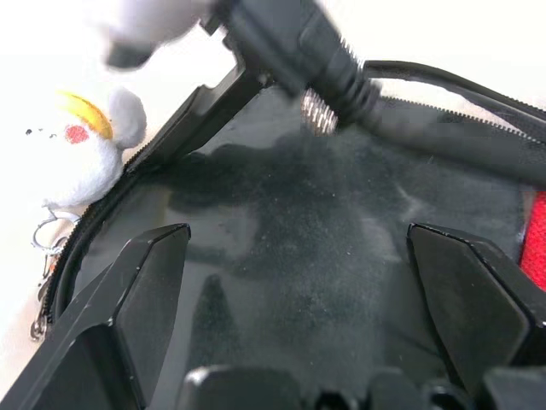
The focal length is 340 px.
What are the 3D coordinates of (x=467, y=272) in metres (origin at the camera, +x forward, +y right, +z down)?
(0.074, 0.043, 0.015)

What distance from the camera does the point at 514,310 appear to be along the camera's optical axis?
0.061 m

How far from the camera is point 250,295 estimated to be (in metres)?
0.104

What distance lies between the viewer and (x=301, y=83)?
3.64 inches

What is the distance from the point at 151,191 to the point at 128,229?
0.058 ft

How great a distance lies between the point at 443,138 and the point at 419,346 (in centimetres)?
6.5

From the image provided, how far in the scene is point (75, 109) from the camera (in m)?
0.134

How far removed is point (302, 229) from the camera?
11.2 centimetres

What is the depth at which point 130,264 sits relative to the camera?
0.070 m

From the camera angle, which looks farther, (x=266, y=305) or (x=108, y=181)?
(x=108, y=181)

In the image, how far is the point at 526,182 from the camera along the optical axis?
102mm

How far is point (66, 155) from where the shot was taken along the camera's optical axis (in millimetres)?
133

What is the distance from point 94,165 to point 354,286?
11.0 cm

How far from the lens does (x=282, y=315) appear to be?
3.87 inches

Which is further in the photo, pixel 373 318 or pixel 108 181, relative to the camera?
pixel 108 181

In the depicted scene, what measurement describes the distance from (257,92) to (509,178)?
90 mm

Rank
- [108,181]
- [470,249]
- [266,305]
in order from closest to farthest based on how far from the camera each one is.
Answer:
[470,249]
[266,305]
[108,181]

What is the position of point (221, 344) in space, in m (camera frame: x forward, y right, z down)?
(0.097, -0.015, 0.040)

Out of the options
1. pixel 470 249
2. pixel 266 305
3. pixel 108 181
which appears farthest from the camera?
pixel 108 181

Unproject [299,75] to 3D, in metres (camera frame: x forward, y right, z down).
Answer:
(0.090, 0.007, -0.035)

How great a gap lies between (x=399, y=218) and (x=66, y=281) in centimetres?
11.4

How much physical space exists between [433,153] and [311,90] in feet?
0.154
